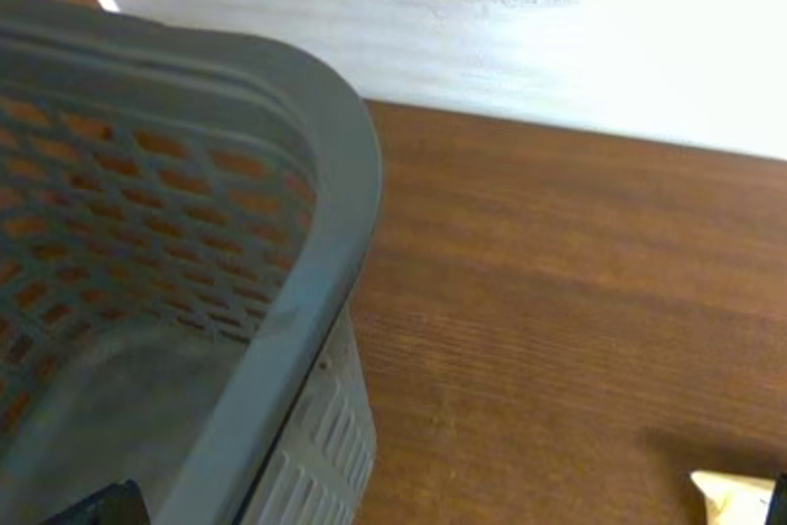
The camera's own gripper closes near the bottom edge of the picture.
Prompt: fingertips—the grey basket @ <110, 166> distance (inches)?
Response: About 10.6 inches

